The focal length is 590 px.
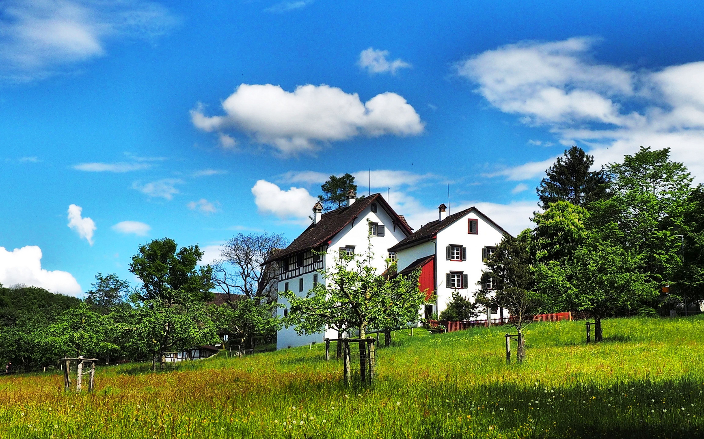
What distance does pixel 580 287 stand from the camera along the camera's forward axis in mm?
30219

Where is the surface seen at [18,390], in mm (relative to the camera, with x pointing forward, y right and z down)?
(20688, -11710, 6008)

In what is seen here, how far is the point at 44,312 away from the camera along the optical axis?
64438mm

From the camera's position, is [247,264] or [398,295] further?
[247,264]

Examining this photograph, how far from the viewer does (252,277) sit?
6850cm

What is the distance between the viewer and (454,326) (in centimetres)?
4278

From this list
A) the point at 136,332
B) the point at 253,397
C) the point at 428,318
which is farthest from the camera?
the point at 428,318

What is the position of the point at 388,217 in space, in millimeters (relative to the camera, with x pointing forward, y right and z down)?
(57219, 3568, -177)

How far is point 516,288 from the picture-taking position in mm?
33438

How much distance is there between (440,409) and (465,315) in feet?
114

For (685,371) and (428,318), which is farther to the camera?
(428,318)

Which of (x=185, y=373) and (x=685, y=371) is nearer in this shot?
(x=685, y=371)

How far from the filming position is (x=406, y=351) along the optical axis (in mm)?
29859

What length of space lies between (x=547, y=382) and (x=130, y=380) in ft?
50.7

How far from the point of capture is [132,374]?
29594mm

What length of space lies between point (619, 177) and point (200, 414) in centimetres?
5431

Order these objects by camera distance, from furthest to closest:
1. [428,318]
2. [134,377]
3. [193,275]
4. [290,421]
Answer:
[193,275] > [428,318] > [134,377] > [290,421]

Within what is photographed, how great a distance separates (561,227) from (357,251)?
1823cm

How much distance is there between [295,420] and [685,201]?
51514mm

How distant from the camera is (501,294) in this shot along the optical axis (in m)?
43.3

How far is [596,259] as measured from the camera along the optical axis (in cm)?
3039

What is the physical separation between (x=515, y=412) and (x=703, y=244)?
119 feet

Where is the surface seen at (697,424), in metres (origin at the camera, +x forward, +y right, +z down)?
(9.06, 5.32, 3.16)
